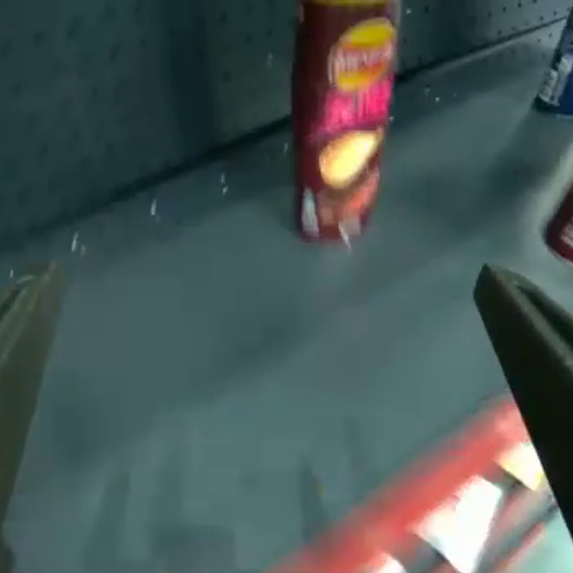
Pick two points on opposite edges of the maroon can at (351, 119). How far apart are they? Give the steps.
Actual size ~ 6.5 cm
Edge pixels: (293, 117), (387, 121)
Size in pixels = sqrt((387 - 293)**2 + (121 - 117)**2) = 94 px
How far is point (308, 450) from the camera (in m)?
0.317
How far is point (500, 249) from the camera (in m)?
0.436
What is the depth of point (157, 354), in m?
0.374
